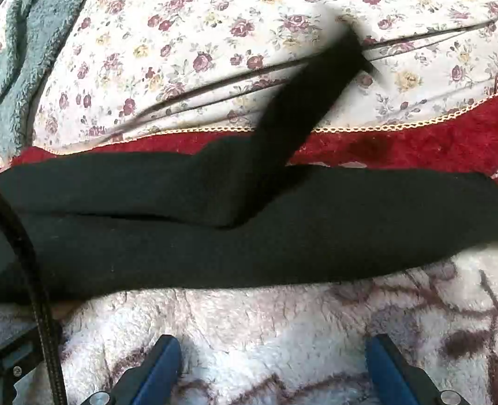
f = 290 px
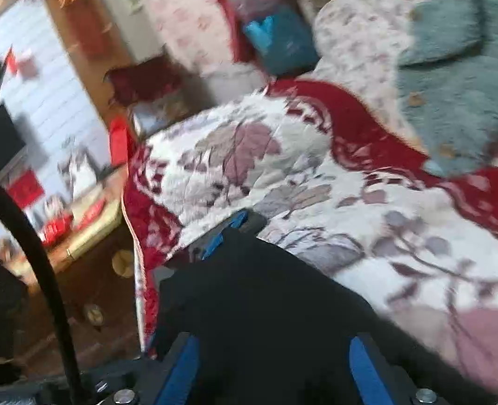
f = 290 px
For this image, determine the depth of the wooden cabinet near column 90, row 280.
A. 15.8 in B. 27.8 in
B
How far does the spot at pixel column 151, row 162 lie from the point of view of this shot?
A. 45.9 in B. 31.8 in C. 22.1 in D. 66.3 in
C
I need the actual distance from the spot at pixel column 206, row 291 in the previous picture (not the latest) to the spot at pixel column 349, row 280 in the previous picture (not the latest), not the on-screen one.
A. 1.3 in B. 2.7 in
B
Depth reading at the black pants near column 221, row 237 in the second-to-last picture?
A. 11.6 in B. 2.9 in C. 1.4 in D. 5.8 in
D
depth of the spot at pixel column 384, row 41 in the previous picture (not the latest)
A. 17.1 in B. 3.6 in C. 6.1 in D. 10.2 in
D
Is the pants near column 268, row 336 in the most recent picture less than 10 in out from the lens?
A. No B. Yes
B
